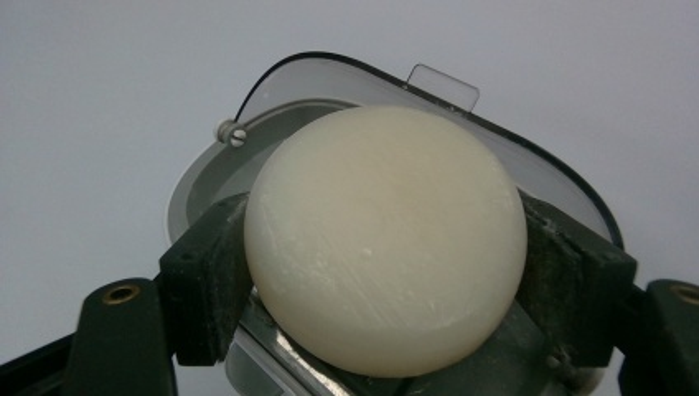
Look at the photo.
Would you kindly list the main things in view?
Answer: A round soap bar, a grey case with a clear lid, and two gripper jaws
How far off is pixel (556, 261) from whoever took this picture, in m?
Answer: About 0.074 m.
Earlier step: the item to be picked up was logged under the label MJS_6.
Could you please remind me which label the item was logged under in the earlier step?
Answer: The item was logged under the label MJS_6.
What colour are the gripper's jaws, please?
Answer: Black or very dark grey
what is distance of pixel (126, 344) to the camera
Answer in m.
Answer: About 0.052 m.
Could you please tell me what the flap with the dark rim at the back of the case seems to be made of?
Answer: It seems to be made of clear plastic.
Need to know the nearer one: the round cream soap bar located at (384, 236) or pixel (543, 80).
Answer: The round cream soap bar located at (384, 236).
